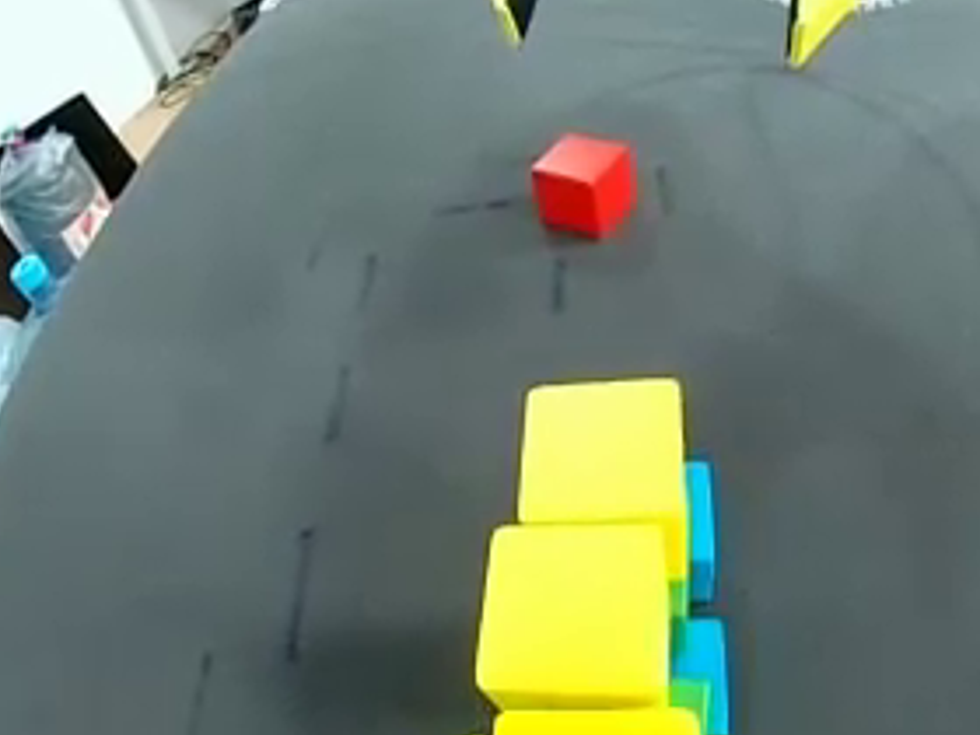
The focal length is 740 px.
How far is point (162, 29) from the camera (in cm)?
210.3
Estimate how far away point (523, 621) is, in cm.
11.9
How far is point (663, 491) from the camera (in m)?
0.13
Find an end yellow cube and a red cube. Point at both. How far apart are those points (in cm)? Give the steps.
End yellow cube: pixel (603, 446), depth ≈ 13.6 cm
Red cube: pixel (586, 183), depth ≈ 27.6 cm
Offset across the image ≈ 10.9 cm
Depth offset = 27.6 - 13.6 = 14.0 cm
Straight-line distance = sqrt(offset across the image^2 + depth offset^2) = sqrt(10.9^2 + 14.0^2) = 17.7 cm
